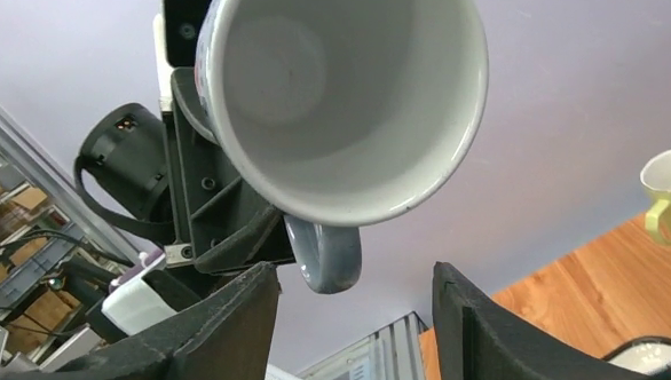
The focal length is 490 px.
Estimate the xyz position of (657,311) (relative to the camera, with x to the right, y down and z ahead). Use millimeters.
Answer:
(368, 139, 527)

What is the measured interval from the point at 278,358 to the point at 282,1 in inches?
32.03

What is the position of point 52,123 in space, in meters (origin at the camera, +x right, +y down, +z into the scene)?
(-0.392, -0.092, 0.717)

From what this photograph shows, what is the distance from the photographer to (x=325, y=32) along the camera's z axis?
14.6cm

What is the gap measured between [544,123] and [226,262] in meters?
0.593

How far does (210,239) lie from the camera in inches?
8.99

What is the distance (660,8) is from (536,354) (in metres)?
0.716

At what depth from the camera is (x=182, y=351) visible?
0.262 ft

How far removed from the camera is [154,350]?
0.266 ft

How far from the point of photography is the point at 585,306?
597 mm

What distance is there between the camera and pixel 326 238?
0.140m

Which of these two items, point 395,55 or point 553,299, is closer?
point 395,55

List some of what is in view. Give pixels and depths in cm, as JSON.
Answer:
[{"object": "grey handle", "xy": [326, 256], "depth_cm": 14.1}, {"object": "mug", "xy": [346, 73], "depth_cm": 15.3}]

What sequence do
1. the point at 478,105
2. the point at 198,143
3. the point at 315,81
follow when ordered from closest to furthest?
the point at 478,105 → the point at 315,81 → the point at 198,143

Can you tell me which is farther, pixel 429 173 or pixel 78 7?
pixel 78 7

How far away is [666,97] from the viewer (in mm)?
655

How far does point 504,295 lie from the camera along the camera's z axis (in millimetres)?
709

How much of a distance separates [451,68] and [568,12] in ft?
1.955
